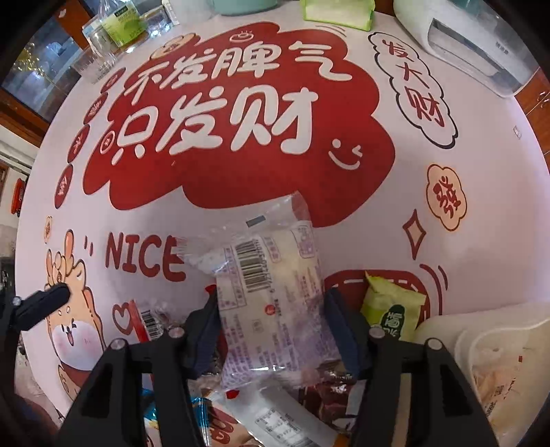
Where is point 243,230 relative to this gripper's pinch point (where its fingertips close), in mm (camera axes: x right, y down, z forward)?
(-21, -41, 1)

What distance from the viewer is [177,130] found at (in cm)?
15.5

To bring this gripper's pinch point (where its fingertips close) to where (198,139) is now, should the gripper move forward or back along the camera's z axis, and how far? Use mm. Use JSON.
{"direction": "forward", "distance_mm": 21}

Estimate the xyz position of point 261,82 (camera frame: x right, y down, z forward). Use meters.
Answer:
(-0.013, -0.142, 0.156)

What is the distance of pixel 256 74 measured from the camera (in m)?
0.16

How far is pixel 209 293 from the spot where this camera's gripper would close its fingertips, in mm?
45

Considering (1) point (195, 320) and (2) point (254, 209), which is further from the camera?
(2) point (254, 209)

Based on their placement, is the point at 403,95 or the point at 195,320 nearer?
the point at 195,320

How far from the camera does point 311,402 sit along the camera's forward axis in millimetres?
113

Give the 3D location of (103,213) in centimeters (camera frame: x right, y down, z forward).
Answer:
(-16.6, -2.3, 15.1)

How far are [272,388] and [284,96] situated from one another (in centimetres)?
22.0

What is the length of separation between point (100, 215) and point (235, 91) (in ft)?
0.57

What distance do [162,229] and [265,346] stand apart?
11.2 centimetres

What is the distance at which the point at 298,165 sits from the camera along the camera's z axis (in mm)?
139

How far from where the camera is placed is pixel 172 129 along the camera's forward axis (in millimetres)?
156

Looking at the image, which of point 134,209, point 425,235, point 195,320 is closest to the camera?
point 195,320

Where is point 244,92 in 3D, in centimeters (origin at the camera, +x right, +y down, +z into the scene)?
(-2.8, -12.9, 15.5)

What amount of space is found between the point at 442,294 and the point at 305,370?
0.11 m

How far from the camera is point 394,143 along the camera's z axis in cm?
13.6

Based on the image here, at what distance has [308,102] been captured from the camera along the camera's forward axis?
0.15 metres

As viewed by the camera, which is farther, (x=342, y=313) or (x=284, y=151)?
(x=284, y=151)

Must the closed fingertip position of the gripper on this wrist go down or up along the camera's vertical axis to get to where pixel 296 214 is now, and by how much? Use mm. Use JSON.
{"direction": "up", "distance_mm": 51}

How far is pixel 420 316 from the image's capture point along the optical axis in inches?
4.54

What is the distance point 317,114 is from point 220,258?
13.1 centimetres

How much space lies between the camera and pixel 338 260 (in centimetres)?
12.7

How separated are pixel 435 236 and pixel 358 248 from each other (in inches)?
2.61

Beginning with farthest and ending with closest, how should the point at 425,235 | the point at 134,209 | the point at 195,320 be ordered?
the point at 134,209, the point at 425,235, the point at 195,320
